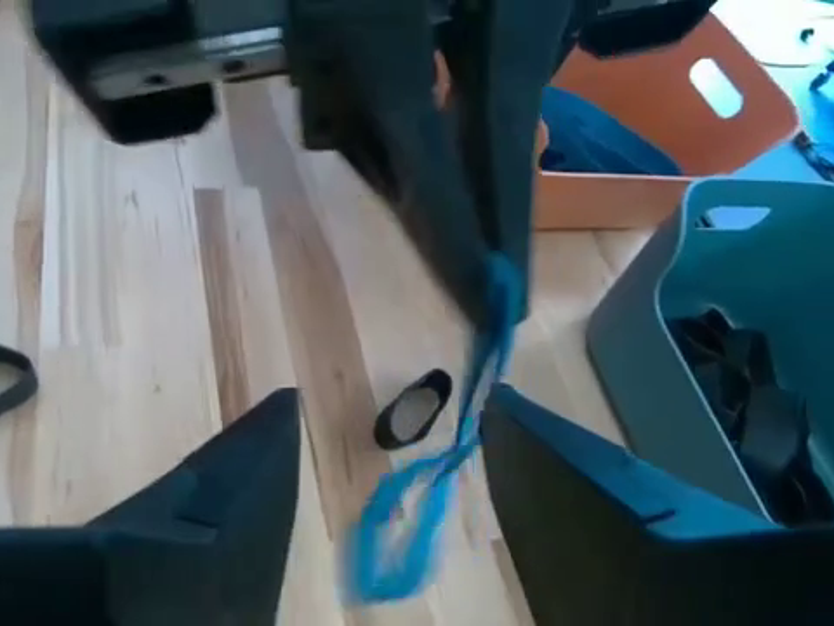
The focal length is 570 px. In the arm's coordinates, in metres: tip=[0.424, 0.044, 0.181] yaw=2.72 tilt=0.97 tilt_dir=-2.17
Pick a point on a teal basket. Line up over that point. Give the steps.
Teal basket: pixel (791, 270)
Where the gripper would land: (267, 571)
Error right in the picture ≈ 0.347 m
Error up in the picture ≈ 0.197 m
Picture right, in the arm's axes = (cos(yaw), sin(yaw)) = (cos(2.72), sin(2.72)) = (-0.912, 0.409)
Picture up, in the arm's axes = (-sin(yaw), cos(yaw)) = (-0.409, -0.912)
Move = error right × picture right + error up × picture up = 0.347 × (-0.912, 0.409) + 0.197 × (-0.409, -0.912) = (-0.397, -0.038) m
Target = tip + move = (0.424, 0.044) + (-0.397, -0.038) = (0.027, 0.006) m
Distance to move = √((-0.397)² + (-0.038)²) = 0.399 m
Lined up before moving (within 0.02 m)? 0.399 ≥ 0.02, so no
